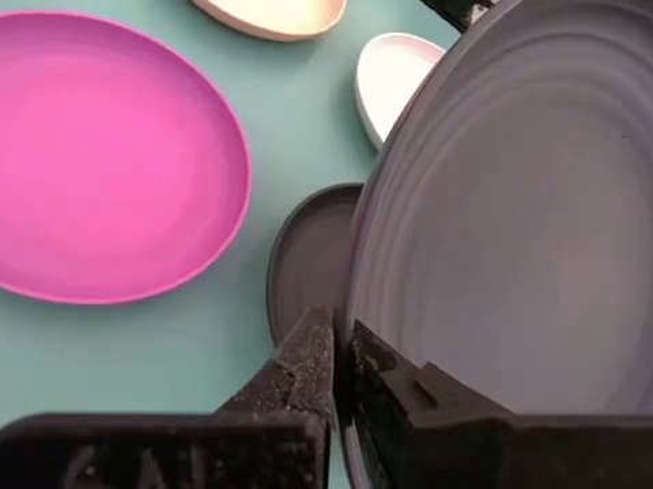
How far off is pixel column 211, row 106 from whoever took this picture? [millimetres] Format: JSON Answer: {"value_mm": 312}
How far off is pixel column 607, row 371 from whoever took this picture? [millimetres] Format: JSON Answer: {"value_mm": 173}
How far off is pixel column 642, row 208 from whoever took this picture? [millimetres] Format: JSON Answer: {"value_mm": 173}
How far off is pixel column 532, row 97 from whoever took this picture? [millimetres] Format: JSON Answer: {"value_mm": 142}
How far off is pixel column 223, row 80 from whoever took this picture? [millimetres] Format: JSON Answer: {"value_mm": 350}
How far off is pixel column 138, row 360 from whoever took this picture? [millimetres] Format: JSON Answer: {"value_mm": 240}
